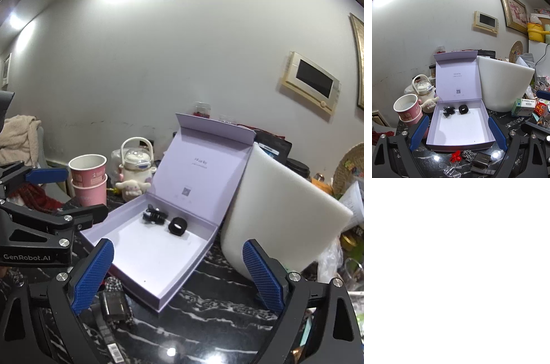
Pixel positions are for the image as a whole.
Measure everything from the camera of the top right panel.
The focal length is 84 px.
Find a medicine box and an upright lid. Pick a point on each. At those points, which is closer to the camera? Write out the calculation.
Medicine box: at (523, 106), depth ≈ 29.2 cm
Upright lid: at (458, 76), depth ≈ 41.3 cm
Comparison: 29.2 < 41.3
Closer: medicine box
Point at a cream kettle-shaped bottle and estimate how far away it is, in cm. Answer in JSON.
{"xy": [423, 87], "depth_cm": 35.1}
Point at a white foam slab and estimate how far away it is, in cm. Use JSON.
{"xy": [503, 85], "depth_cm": 32.0}
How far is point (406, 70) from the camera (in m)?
0.514
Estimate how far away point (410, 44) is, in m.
0.436
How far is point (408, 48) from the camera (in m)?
0.443
